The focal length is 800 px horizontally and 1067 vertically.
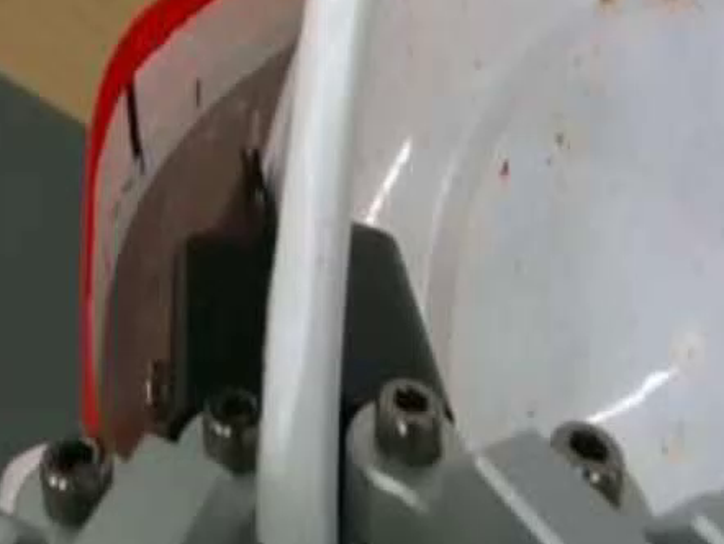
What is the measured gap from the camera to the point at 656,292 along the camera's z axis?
0.606 feet

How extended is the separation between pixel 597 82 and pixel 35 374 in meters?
0.32

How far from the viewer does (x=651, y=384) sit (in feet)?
0.61

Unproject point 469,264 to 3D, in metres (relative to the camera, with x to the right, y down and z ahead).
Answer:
(0.021, -0.001, 0.176)

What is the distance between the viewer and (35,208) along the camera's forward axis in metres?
0.44

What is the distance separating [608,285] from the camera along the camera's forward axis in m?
0.18

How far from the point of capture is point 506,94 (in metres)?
0.17

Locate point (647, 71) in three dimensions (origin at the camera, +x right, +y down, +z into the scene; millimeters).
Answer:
(58, -32, 180)

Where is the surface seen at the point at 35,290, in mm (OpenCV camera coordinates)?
(-183, 9, 422)

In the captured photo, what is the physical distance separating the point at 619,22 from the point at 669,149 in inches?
0.90

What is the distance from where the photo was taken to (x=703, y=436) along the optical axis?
7.40 inches

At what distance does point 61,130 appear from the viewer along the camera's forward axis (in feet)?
1.55

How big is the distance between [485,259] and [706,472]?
58 mm

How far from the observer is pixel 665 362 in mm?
186

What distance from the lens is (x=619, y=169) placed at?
0.18 m
